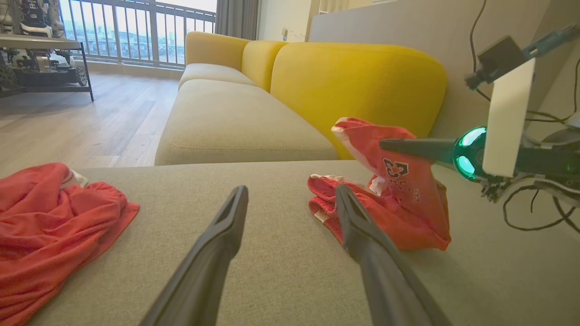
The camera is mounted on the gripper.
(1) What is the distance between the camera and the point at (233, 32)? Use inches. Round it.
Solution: Close to 127 inches.
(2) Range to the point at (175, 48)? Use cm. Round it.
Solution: It's about 330 centimetres away.
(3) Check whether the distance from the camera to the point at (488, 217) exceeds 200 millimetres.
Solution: yes
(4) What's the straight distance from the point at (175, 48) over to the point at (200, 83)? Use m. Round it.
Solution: ~2.69 metres
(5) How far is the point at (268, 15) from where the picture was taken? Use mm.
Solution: I'd estimate 2646 millimetres.
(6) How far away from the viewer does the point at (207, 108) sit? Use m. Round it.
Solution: 0.83 metres.
